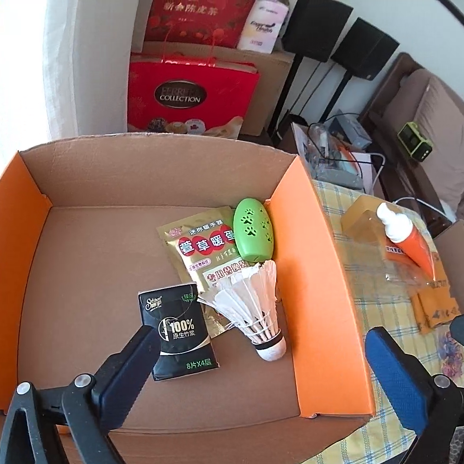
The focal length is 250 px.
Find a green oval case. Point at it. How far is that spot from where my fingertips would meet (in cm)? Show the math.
Where the fingertips would meet: at (261, 321), depth ~ 13.1 cm
Green oval case: at (253, 230), depth ~ 24.5 cm
Ahead = object depth - fingertip depth = 24.5 - 13.1 = 11.4 cm
Right of the fingertips ~ -0.8 cm
Down from the fingertips ~ -6.1 cm
Total distance = sqrt(ahead**2 + right**2 + down**2) = sqrt(11.4**2 + (-0.8)**2 + (-6.1)**2) = 13.0 cm
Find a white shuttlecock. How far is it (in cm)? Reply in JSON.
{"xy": [260, 308], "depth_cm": 18.4}
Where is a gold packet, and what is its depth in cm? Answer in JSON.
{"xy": [200, 248], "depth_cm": 24.1}
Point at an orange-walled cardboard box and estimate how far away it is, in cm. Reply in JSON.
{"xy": [316, 280], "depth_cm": 19.6}
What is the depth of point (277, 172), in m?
0.25
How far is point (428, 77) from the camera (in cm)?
62.6
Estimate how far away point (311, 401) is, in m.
0.18
